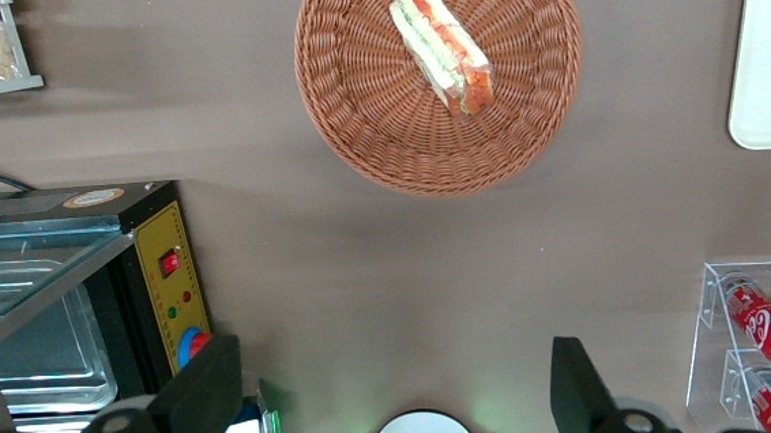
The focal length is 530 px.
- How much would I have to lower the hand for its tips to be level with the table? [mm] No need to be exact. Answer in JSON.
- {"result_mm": 465}
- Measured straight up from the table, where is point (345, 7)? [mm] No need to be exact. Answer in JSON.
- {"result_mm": 18}
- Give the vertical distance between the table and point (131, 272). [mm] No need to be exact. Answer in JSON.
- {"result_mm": 125}
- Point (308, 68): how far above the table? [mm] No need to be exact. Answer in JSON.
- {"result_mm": 50}
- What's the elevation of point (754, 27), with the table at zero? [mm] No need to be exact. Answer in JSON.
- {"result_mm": 0}
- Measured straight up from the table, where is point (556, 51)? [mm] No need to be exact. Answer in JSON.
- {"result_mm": 38}
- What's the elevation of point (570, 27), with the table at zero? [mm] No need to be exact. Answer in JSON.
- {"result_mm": 54}
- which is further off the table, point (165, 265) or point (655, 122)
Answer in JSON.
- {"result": "point (165, 265)"}
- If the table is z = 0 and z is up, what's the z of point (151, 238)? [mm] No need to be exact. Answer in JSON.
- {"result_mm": 84}
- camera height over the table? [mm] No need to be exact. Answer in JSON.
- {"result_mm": 604}
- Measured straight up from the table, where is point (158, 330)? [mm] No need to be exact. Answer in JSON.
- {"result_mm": 114}
